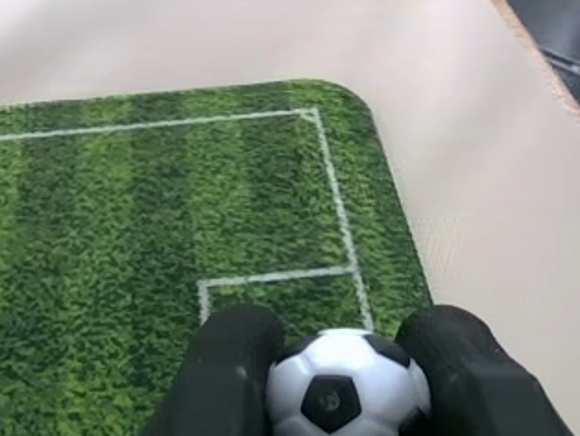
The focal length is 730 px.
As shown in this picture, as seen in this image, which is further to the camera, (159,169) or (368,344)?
(159,169)

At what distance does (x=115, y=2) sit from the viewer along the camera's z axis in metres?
0.227

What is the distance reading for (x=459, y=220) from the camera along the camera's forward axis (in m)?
0.153

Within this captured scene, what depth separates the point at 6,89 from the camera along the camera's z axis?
198 mm

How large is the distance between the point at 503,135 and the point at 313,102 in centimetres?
4.6

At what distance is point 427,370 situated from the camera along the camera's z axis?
84 millimetres

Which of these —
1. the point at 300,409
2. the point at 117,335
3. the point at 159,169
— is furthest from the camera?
the point at 159,169

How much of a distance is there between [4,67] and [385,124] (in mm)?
107

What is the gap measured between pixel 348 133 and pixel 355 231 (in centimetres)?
3.2

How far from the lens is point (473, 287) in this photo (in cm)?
14.0

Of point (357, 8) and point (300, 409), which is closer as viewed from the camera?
point (300, 409)

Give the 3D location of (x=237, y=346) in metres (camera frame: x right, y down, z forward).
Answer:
(-0.006, 0.015, 0.082)

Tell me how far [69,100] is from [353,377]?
0.136 metres

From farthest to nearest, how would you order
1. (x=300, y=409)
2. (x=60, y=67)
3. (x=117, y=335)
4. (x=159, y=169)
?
(x=60, y=67), (x=159, y=169), (x=117, y=335), (x=300, y=409)

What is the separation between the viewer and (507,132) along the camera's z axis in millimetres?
173

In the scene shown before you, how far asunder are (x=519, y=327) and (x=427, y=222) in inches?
1.22

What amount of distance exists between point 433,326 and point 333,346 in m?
0.013

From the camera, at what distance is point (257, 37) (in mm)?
208

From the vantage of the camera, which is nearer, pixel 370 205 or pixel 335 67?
pixel 370 205

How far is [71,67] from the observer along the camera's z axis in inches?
7.99

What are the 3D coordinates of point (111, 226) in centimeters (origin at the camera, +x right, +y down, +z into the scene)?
(-3.8, 0.2, 15.6)

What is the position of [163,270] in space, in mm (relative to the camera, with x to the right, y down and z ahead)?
(-25, 11, 146)

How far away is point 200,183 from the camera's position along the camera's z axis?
164mm
